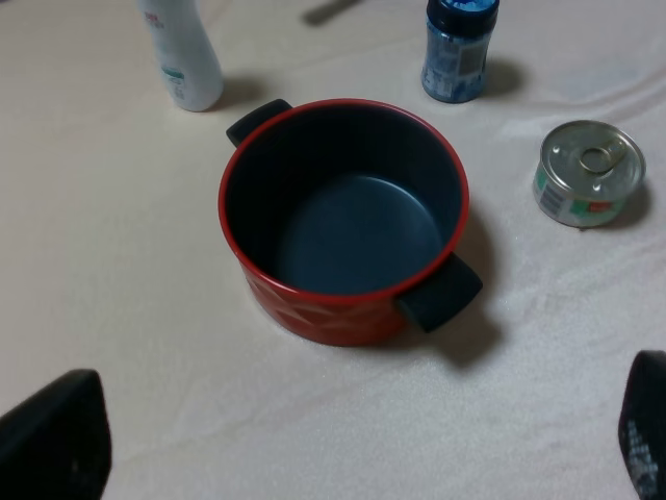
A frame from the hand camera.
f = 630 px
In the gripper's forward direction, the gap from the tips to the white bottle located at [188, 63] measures 14.4 inches.
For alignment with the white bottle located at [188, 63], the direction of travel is left.
